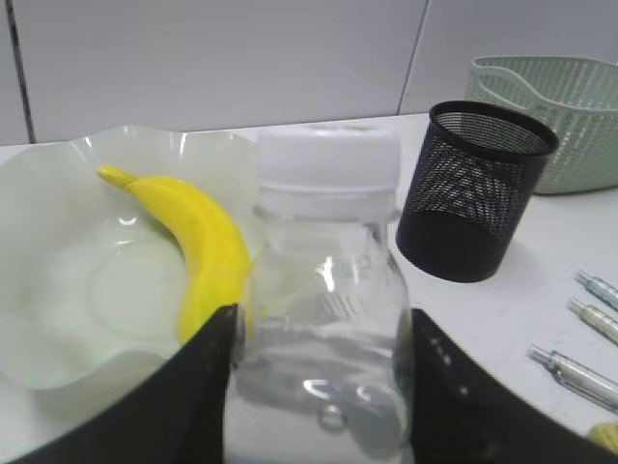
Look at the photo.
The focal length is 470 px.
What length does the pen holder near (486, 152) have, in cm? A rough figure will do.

13

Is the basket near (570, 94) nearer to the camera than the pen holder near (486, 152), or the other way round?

pen holder

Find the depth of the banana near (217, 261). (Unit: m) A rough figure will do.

0.24

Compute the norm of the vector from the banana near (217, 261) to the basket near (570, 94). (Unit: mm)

502

